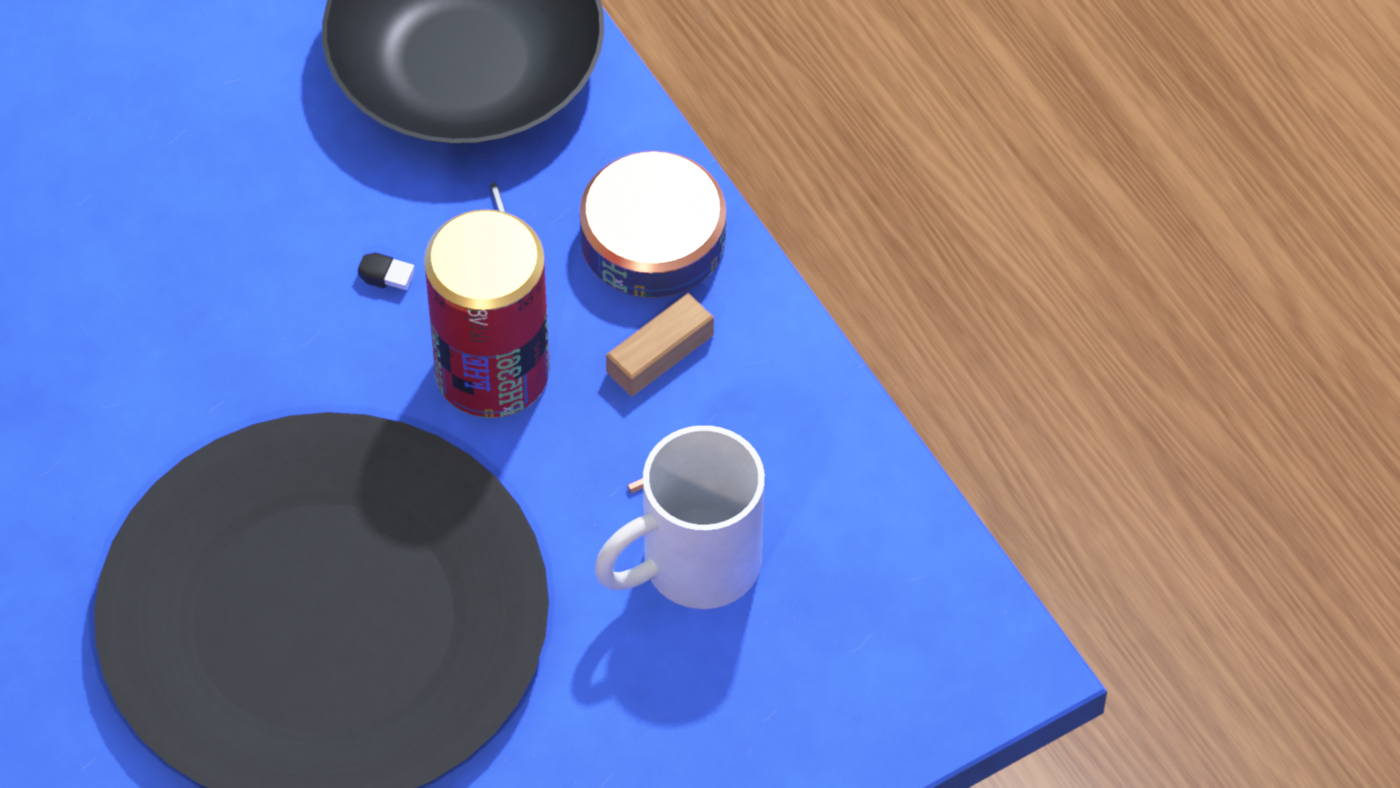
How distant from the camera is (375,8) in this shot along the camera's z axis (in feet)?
8.570

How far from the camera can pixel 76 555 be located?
7.968 feet

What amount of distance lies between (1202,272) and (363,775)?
1.198 m

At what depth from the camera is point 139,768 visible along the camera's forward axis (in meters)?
2.359

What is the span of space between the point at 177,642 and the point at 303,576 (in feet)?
0.262

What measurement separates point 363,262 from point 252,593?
22.2 cm

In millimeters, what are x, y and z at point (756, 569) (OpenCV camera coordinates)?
(31, 97, 2411)

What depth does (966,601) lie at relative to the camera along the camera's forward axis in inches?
95.04

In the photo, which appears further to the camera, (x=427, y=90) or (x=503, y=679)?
(x=427, y=90)

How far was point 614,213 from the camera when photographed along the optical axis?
2.508 meters

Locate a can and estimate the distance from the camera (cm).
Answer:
(653,224), 250.4 cm

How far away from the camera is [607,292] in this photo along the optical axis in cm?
252.2

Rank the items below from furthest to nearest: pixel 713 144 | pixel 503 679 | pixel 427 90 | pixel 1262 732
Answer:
pixel 713 144 > pixel 1262 732 > pixel 427 90 > pixel 503 679

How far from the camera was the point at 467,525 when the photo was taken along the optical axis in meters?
2.426

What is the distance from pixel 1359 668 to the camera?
3.170 meters

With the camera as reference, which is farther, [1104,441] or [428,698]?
[1104,441]

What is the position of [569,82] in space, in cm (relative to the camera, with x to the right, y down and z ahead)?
(-7.7, -18.5, 257.5)

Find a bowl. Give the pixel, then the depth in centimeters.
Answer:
[462,62], 260.3 centimeters

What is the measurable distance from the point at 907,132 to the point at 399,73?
891 mm
